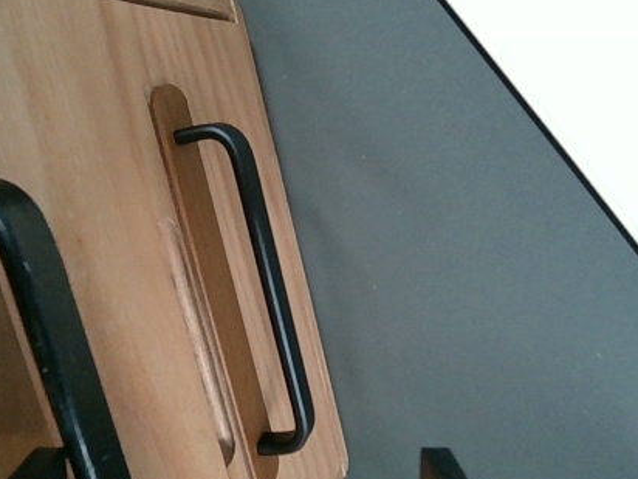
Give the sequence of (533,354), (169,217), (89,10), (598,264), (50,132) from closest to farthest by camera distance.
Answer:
(50,132) → (89,10) → (169,217) → (598,264) → (533,354)

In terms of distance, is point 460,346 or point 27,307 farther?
point 460,346

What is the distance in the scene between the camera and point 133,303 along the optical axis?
22.3cm

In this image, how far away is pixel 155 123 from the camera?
26.2 centimetres

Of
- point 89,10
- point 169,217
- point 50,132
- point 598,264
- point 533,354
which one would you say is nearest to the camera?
point 50,132

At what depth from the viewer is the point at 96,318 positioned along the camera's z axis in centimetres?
20.1

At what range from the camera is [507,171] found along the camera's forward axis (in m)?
0.37

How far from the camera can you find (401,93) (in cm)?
37.5

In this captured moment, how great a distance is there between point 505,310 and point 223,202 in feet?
0.65

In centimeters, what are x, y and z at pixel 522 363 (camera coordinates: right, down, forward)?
(13.2, 8.1, 39.7)

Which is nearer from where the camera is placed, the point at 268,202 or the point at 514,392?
the point at 268,202

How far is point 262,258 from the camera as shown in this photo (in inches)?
11.06

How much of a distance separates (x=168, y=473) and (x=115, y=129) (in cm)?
13.7

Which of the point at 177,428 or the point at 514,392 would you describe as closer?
the point at 177,428

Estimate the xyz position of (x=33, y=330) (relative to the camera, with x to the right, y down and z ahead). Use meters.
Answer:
(-0.065, 0.021, 0.130)

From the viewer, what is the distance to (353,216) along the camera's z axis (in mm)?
404

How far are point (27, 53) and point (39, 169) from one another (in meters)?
0.04

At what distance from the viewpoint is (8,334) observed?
0.504ft

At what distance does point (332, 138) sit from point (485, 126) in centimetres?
9.5

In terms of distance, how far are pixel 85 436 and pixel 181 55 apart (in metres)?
0.21

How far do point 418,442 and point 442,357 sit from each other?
0.07m

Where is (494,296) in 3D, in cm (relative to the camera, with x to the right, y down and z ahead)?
(11.2, 3.7, 39.1)

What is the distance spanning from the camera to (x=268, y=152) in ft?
1.29
